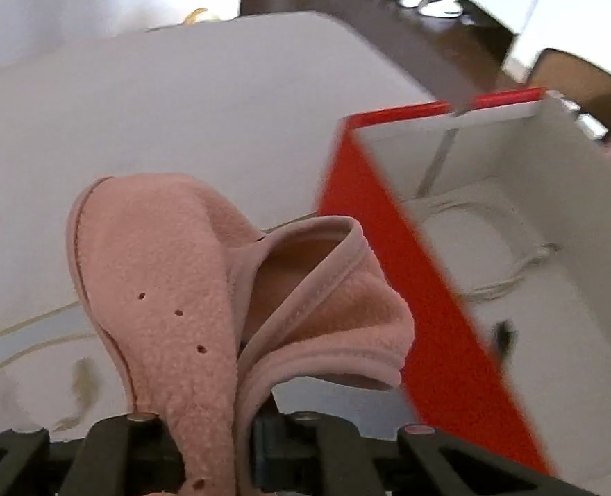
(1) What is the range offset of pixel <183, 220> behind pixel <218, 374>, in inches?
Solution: 0.9
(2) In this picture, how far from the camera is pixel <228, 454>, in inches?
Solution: 4.0
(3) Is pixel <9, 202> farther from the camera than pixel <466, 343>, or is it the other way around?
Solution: pixel <9, 202>
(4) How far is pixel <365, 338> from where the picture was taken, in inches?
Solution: 5.3
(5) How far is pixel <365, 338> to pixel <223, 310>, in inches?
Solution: 1.5
